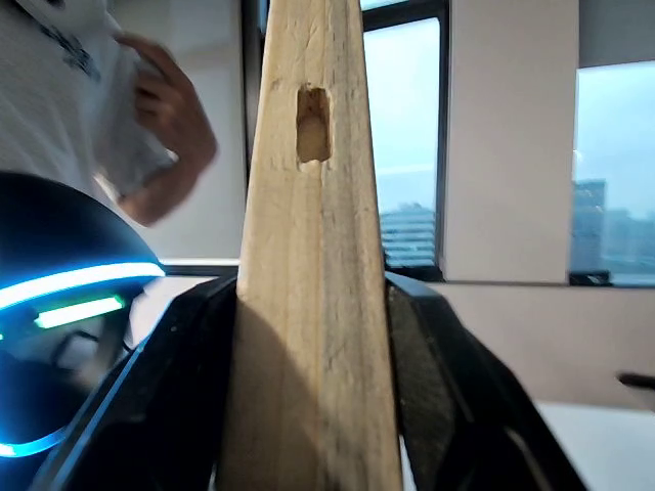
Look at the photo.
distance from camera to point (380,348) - 7.3 centimetres
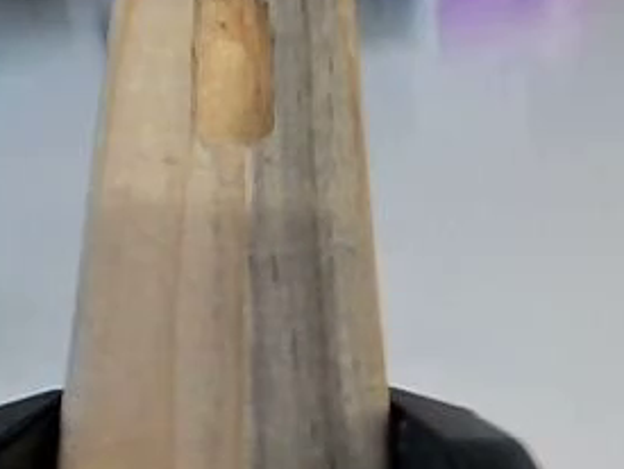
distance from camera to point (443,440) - 7.3 centimetres
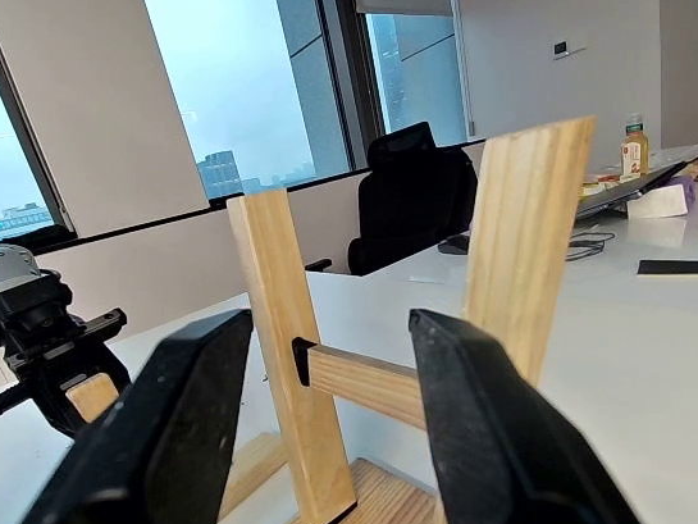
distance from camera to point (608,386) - 33.3 centimetres
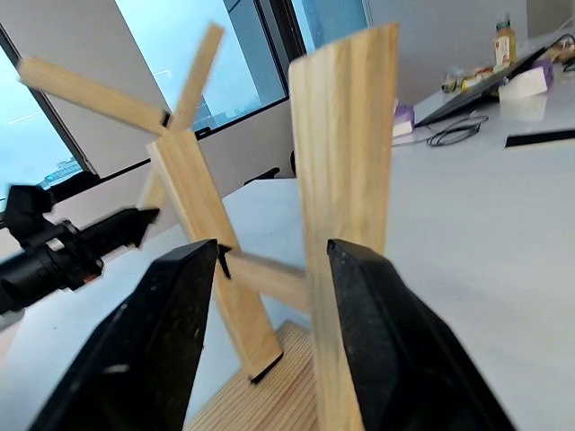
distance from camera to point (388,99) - 8.8 centimetres
